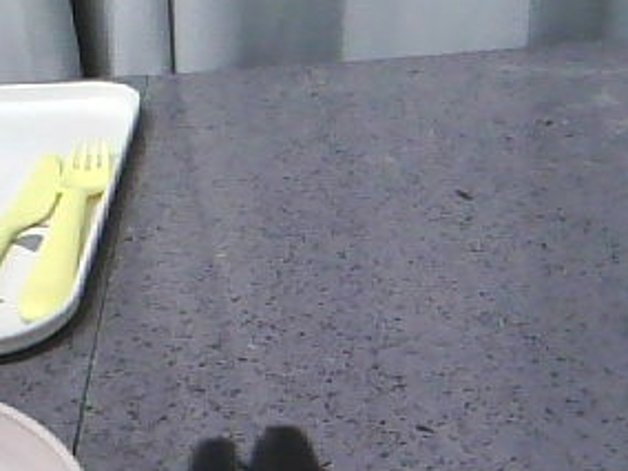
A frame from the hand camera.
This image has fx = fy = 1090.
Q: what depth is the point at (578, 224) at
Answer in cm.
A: Close to 50.9cm.
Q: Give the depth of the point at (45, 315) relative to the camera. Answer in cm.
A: Estimated at 43.8cm.
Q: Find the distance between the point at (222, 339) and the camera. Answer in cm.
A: The point at (222, 339) sits about 43.7cm away.
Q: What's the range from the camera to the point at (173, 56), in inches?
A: 27.7in or so.
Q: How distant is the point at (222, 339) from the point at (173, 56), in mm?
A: About 315mm.
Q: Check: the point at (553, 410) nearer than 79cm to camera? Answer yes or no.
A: Yes
